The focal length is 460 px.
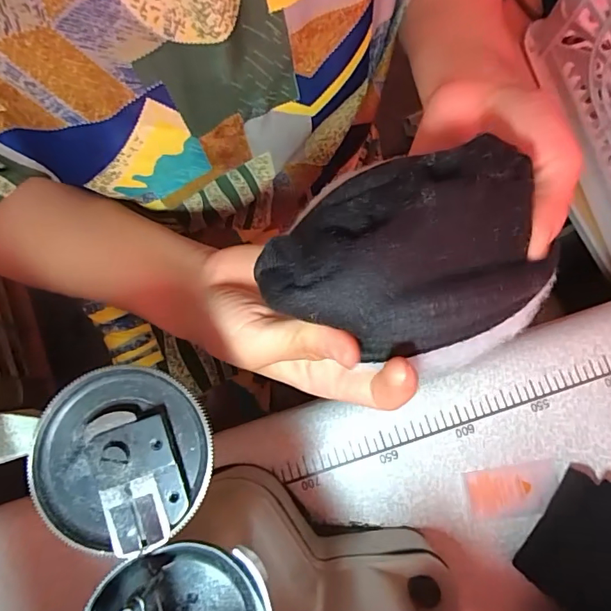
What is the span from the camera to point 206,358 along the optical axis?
0.47m

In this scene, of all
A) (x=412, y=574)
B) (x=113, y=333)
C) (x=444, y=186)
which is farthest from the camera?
(x=113, y=333)

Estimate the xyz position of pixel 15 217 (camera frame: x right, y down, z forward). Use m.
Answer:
(-0.189, -0.057, 0.303)

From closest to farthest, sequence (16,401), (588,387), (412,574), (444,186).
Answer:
(444,186) → (412,574) → (588,387) → (16,401)

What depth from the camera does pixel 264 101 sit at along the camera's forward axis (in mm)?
287

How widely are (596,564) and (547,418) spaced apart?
0.265 ft

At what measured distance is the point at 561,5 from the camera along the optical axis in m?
0.51

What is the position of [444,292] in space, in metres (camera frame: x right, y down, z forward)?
(0.052, -0.005, 0.173)

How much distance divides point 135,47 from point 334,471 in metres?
0.25

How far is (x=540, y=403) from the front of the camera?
295 mm

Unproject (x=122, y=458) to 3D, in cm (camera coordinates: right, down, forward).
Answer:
(-5.8, 4.8, 14.6)

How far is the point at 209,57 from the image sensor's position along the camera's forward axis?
0.802 ft

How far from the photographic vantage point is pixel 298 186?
0.41m

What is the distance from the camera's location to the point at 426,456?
0.953ft

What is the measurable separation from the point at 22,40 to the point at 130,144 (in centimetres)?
7.4

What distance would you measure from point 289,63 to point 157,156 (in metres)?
0.10

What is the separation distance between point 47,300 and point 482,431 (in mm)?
949

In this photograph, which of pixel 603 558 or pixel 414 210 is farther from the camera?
pixel 603 558

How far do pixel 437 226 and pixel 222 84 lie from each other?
0.542 ft

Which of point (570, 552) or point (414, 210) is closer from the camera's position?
point (414, 210)

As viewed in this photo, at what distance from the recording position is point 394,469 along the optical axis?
0.948ft

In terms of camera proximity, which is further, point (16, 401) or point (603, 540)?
point (16, 401)

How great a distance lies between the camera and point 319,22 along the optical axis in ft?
0.84
